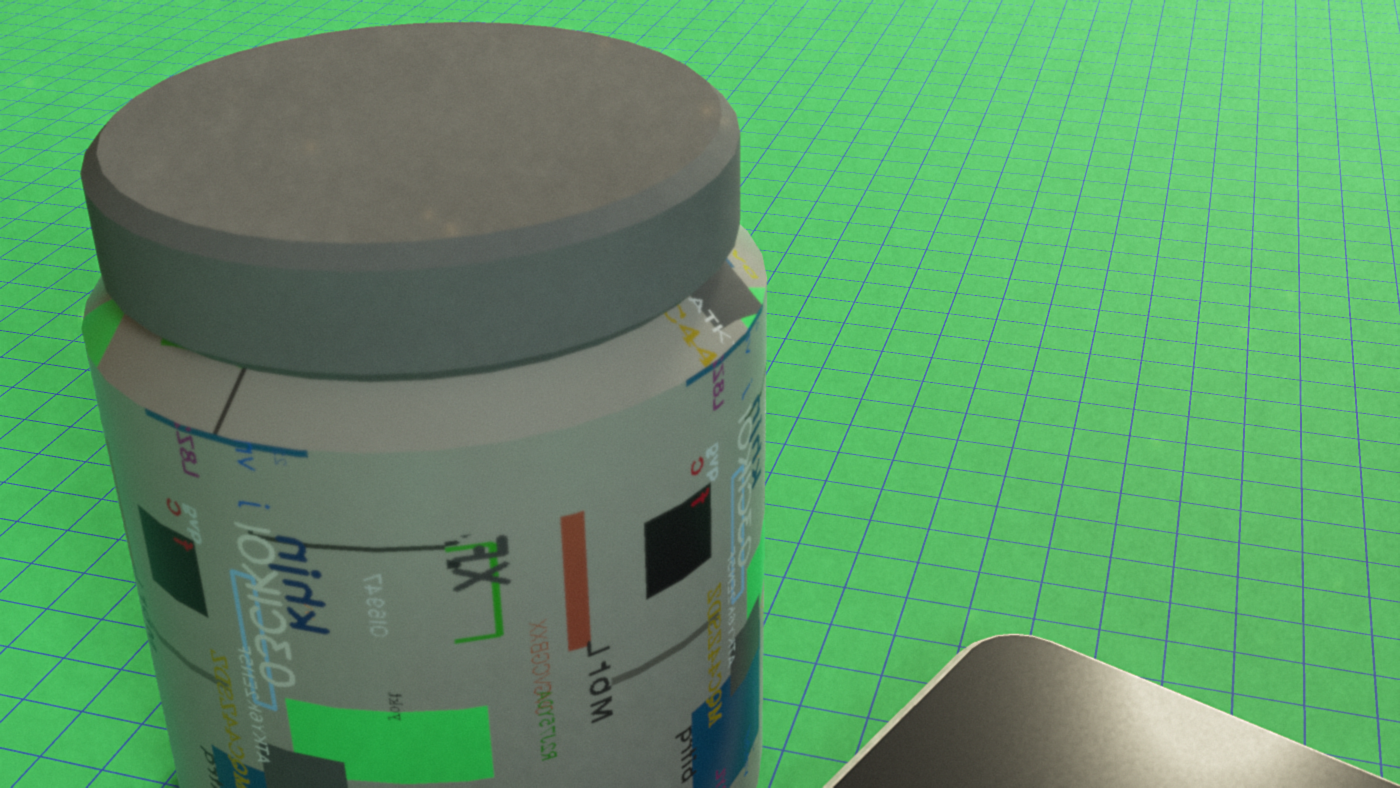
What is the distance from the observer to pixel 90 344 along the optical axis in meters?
0.18

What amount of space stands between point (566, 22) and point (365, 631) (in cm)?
38.9

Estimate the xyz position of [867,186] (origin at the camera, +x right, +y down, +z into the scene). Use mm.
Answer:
(41, -51, 421)

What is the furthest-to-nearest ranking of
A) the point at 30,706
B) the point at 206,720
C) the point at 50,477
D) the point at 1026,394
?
the point at 1026,394 → the point at 50,477 → the point at 30,706 → the point at 206,720

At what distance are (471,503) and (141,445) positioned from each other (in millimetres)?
37

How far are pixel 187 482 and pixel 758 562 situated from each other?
0.07 m

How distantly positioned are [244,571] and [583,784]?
0.149 feet

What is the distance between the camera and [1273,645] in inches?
10.32

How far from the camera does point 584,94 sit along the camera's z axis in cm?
19.5

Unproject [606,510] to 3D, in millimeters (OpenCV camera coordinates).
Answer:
(-10, 12, 177)

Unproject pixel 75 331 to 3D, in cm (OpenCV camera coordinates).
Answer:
(-13.1, -1.3, 35.7)

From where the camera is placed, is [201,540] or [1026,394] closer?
[201,540]

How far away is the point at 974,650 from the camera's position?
9.79 inches

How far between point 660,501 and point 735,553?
0.067ft

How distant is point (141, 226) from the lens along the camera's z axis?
16.7 cm

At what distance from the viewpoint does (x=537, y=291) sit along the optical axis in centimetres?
16.5

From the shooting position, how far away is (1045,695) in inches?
9.44

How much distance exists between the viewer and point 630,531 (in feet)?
0.59

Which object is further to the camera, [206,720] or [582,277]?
[206,720]

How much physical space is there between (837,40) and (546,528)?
0.37m

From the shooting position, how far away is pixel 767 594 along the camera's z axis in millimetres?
275

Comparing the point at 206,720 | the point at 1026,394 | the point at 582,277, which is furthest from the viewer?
the point at 1026,394

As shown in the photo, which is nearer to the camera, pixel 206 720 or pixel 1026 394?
pixel 206 720
